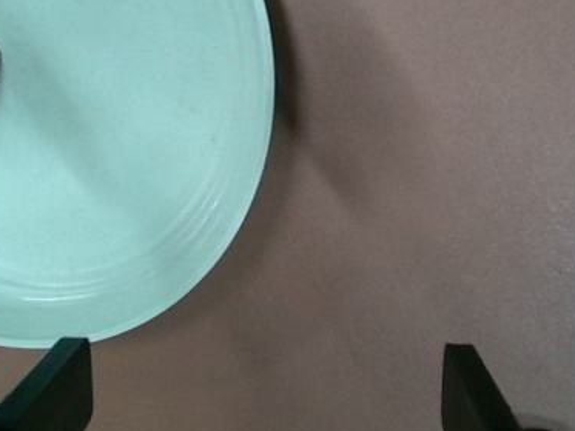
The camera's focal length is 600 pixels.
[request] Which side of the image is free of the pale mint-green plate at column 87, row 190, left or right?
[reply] right
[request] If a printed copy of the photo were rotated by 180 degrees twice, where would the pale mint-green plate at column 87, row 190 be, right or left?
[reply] left
